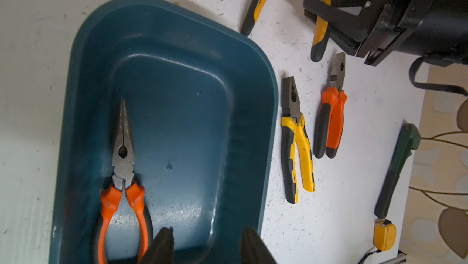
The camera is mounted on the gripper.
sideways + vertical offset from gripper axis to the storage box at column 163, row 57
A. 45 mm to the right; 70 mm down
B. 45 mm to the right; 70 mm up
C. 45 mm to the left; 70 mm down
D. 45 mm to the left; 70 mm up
D
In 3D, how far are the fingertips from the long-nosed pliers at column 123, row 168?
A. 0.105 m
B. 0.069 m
A
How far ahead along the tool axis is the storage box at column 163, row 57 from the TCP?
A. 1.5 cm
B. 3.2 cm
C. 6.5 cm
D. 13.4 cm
D
